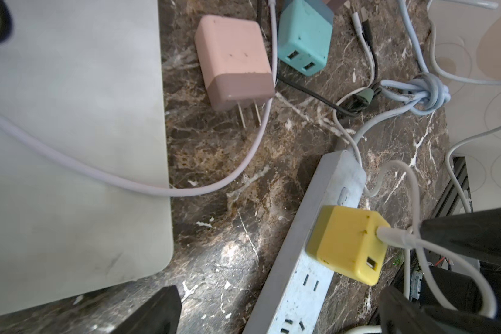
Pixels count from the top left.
<question>Are the gripper fingertips closer than 120 mm to the teal charger at column 307, row 18? (Y/N)</question>
<answer>N</answer>
